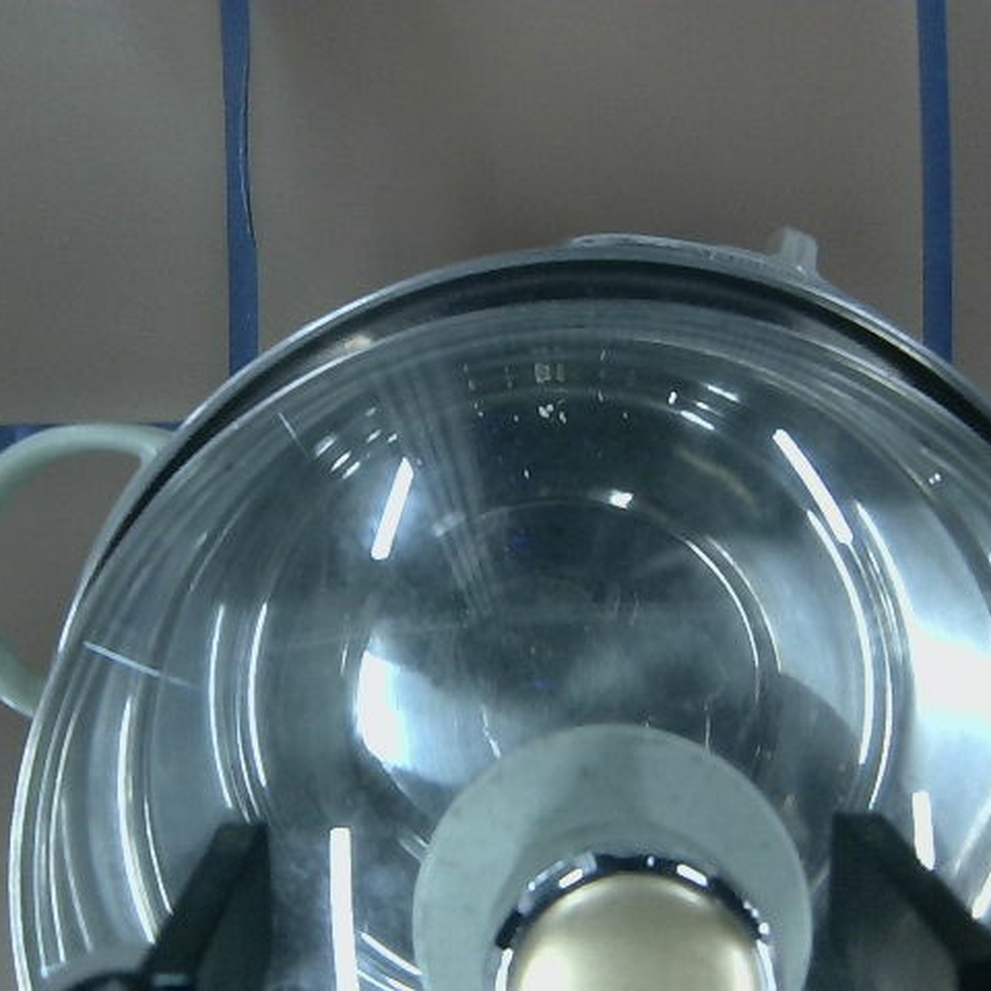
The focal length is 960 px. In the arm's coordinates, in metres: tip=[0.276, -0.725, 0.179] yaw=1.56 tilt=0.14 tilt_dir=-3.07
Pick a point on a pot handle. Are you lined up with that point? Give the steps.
Pot handle: pixel (11, 680)
Going straight down, the gripper lands at: (543, 841)
Offset right in the picture ≈ -0.116 m
Offset up in the picture ≈ 0.021 m
Picture right, in the arm's axes = (cos(yaw), sin(yaw)) = (cos(1.56), sin(1.56)) = (0.011, 1.000)
Picture up, in the arm's axes = (-sin(yaw), cos(yaw)) = (-1.000, 0.011)
Move = offset right * picture right + offset up * picture up = -0.116 * (0.011, 1.000) + 0.021 * (-1.000, 0.011) = (-0.022, -0.116) m
New position = tip + move = (0.276, -0.725) + (-0.022, -0.116) = (0.254, -0.841) m
Length of the move = sqrt((-0.022)^2 + (-0.116)^2) = 0.118 m
Lined up (within 0.02 m)? 0.118 >= 0.02, so no
